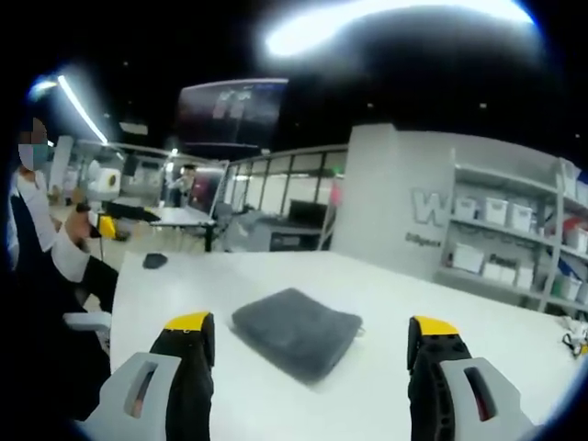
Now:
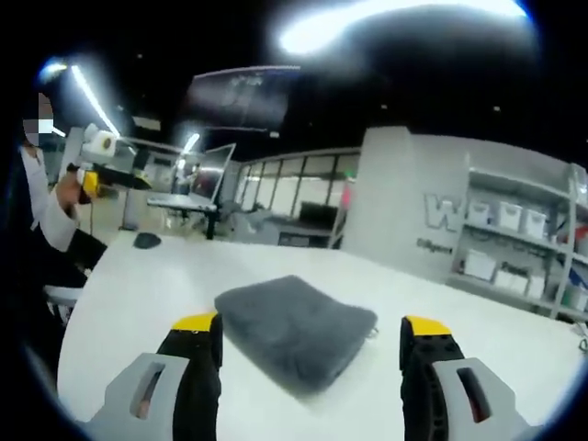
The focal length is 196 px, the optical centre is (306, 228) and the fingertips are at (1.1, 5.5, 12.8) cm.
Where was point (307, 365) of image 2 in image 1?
[310, 360]
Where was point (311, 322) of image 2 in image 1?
[311, 328]
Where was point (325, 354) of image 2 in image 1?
[324, 350]
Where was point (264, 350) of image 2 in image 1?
[277, 352]
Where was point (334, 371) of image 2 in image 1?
[331, 363]
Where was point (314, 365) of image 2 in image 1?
[316, 359]
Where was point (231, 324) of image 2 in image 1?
[248, 335]
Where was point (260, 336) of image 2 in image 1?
[272, 342]
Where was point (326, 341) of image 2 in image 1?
[324, 341]
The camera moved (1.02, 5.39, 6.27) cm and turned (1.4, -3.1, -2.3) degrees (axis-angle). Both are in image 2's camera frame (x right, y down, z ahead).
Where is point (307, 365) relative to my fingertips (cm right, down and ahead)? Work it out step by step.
Same point in image 1: (310, 360)
Lens distortion: too large to triangulate
Depth by eye ≈ 16.2 cm
Right of the camera ≈ 0.0 cm
Down from the camera ≈ 13.8 cm
Offset = (right, down, depth) − fingertips = (0.0, 13.8, 16.2) − (1.1, 5.5, 12.8) = (-1.1, 8.3, 3.4) cm
Between the fingers? no
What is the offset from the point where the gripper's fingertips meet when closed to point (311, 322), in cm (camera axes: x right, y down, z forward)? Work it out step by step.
Same point in image 1: (311, 328)
Lens distortion: too large to triangulate
Depth by eye ≈ 22.7 cm
Right of the camera ≈ 0.6 cm
Down from the camera ≈ 11.9 cm
Offset = (right, down, depth) − fingertips = (0.6, 11.9, 22.7) − (1.1, 5.5, 12.8) = (-0.5, 6.4, 9.9) cm
Between the fingers? no
